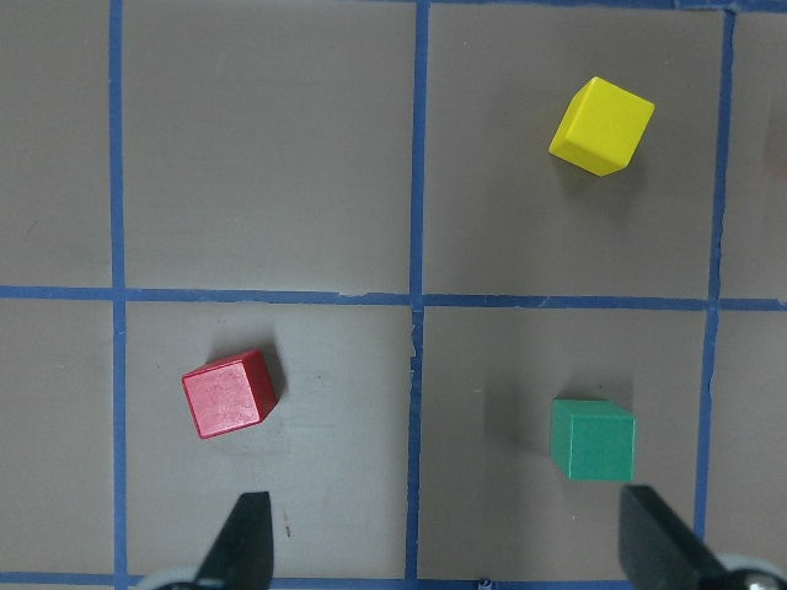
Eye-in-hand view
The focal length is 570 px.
1. Measured only along the gripper's pointing direction, how far away from the fingertips is the yellow block @ (x=600, y=127)? Roughly is fine.
About 27 cm along the axis.
2. How far must the end effector travel sideways and vertically to aim directly at the yellow block @ (x=600, y=127)? Roughly is fine.
The move is 13 cm to the right and 15 cm up.
3. Question for the scene: gripper goes 10 cm ahead in its facing direction — is the red block @ (x=229, y=393) still beyond it? (Y/N)
Y
4. Along the tool's pointing axis, how far past the tip is the green block @ (x=593, y=439)? Roughly is fine.
26 cm.
